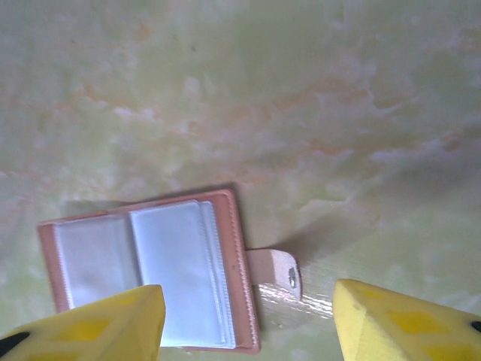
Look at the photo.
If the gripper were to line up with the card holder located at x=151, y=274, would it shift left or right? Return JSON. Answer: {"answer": "left"}
